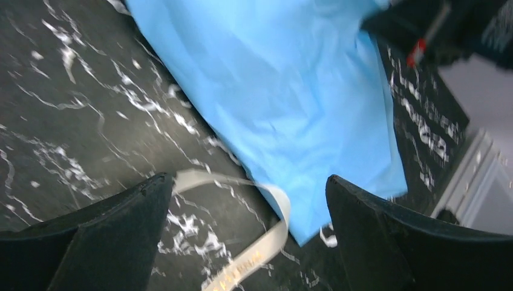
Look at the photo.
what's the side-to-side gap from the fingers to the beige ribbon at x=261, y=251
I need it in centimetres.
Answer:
1.4 centimetres right.
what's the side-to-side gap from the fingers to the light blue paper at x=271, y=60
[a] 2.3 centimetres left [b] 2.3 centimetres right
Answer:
b
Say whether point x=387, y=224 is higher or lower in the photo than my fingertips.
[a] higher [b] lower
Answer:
b
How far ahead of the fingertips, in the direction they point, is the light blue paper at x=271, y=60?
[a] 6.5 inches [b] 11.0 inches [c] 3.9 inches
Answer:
a
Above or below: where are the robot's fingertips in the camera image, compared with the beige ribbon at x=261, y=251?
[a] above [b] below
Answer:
a
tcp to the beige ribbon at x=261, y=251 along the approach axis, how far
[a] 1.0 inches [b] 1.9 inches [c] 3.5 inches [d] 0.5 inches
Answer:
a
